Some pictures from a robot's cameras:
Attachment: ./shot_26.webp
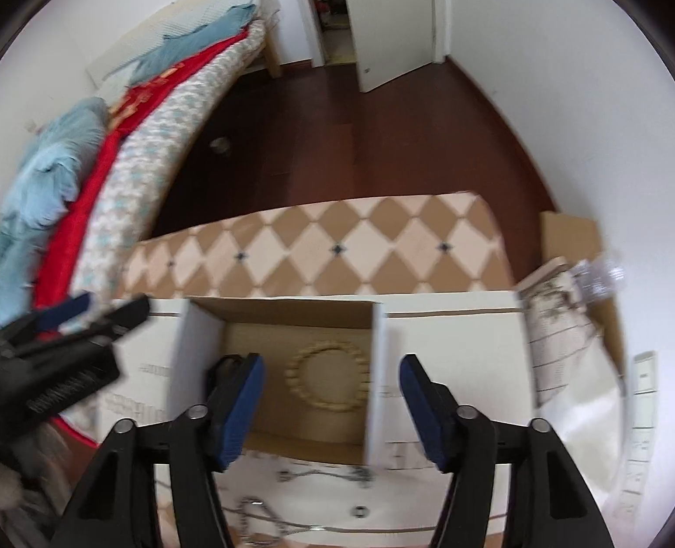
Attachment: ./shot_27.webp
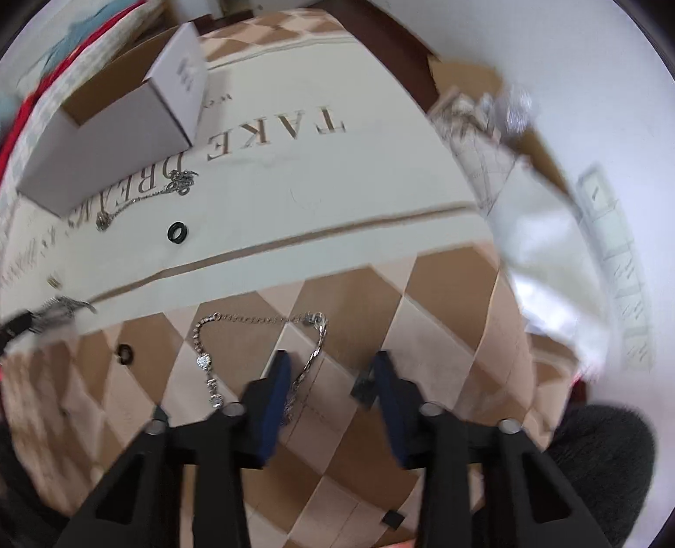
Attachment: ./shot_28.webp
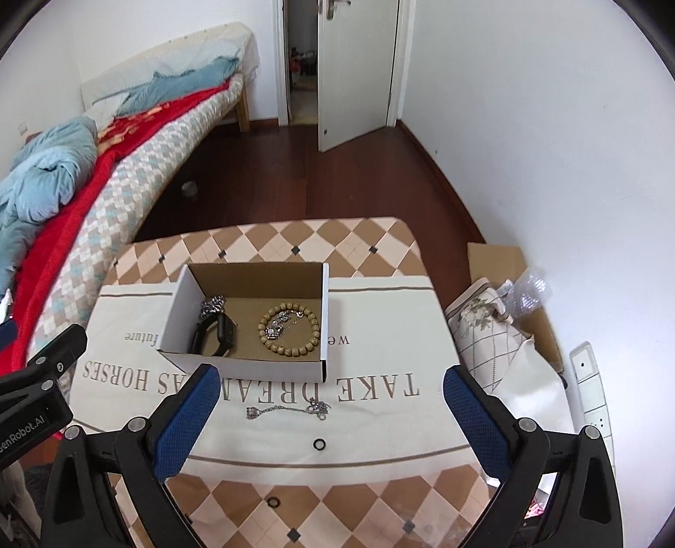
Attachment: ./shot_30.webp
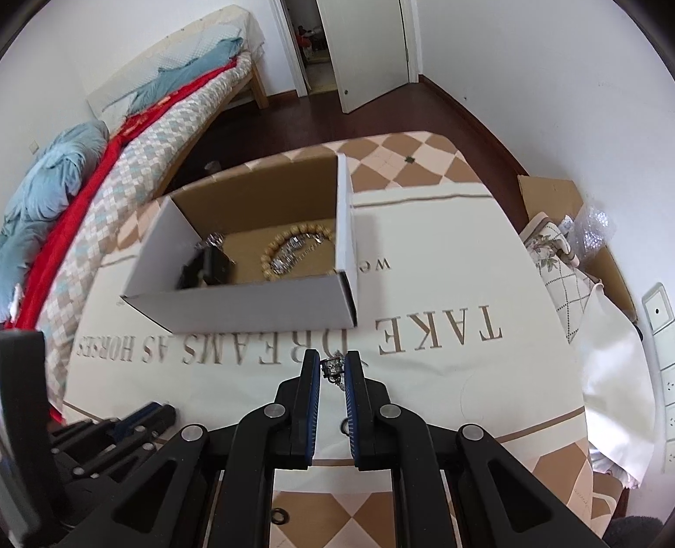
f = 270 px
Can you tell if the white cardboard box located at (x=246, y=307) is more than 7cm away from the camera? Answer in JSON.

{"answer": true}

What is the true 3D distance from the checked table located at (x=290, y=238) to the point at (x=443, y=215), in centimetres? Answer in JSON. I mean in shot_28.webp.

{"answer_cm": 102.7}

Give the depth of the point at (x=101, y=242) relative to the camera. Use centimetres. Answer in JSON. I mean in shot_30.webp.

{"answer_cm": 38.1}

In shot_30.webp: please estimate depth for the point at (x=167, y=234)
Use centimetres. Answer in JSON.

{"answer_cm": 22.2}

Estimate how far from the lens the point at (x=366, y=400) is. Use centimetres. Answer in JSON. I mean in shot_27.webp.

{"answer_cm": 12.3}

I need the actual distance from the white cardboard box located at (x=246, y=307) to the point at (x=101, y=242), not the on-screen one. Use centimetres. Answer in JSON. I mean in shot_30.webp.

{"answer_cm": 47.0}

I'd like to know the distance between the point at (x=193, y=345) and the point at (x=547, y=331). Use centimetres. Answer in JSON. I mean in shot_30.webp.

{"answer_cm": 30.1}

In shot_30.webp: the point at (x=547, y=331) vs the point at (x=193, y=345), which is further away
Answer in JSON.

{"answer": "point at (x=193, y=345)"}

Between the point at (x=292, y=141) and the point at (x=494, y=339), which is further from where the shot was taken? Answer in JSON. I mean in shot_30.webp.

{"answer": "point at (x=292, y=141)"}

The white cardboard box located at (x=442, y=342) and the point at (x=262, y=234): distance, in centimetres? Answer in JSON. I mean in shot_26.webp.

{"answer_cm": 24.3}

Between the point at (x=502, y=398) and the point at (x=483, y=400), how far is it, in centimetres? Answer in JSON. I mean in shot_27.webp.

{"answer_cm": 1.4}

